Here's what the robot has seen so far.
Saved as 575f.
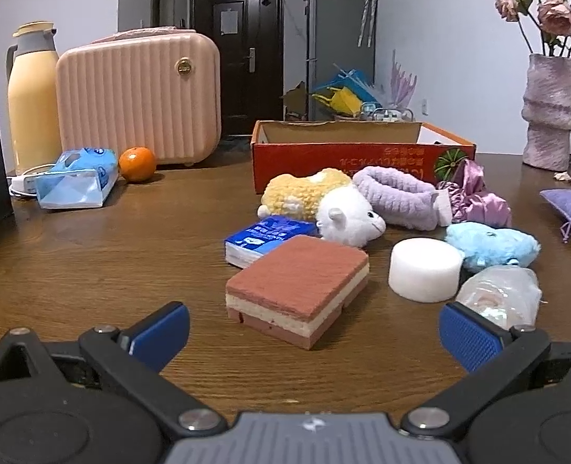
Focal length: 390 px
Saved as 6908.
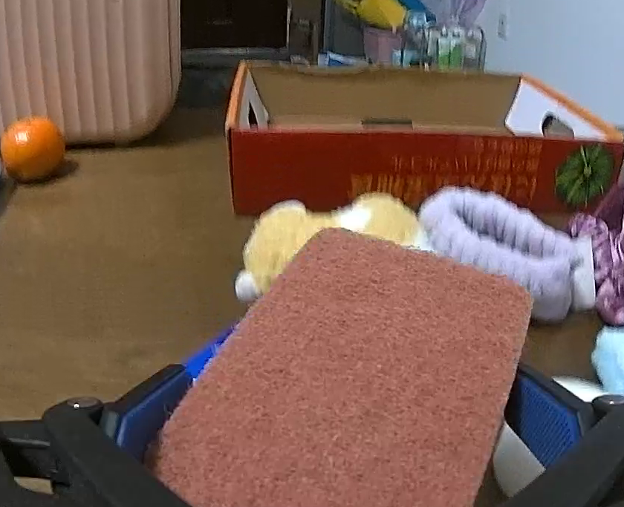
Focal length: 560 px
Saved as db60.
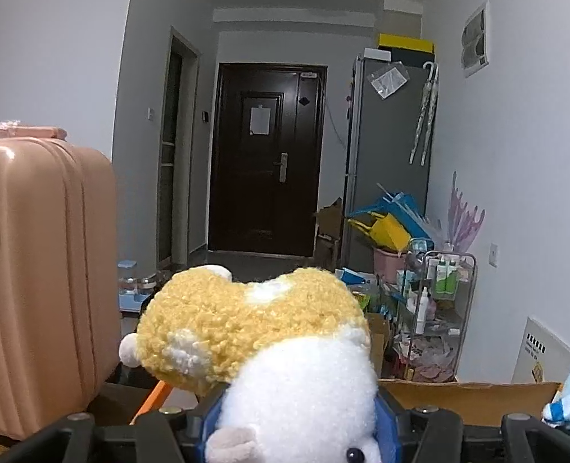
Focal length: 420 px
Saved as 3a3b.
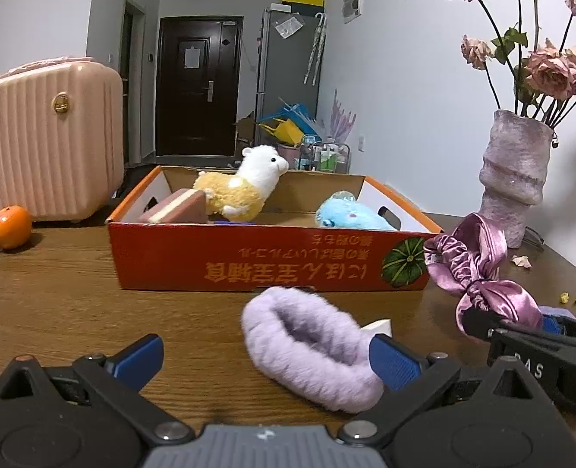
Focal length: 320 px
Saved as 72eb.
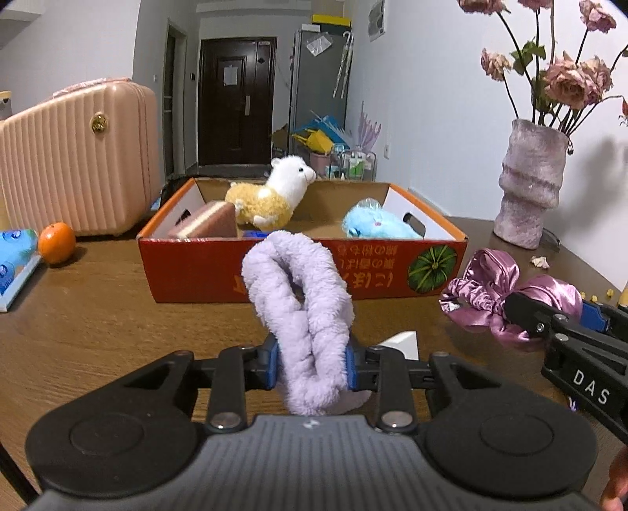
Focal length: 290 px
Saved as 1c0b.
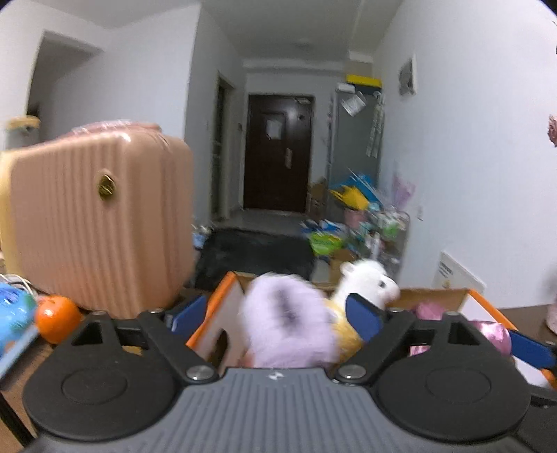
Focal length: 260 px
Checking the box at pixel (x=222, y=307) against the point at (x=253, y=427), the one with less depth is the point at (x=253, y=427).
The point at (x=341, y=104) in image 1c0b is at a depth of 2.449 meters.
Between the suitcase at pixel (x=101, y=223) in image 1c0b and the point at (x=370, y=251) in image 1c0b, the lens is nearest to the suitcase at pixel (x=101, y=223) in image 1c0b.
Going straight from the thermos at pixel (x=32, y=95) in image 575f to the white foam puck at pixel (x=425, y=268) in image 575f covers 0.726 meters.
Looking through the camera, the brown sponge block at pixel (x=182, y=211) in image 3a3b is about 0.287 meters away.
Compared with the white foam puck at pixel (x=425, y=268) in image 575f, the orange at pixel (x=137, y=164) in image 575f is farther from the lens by 0.299 meters.
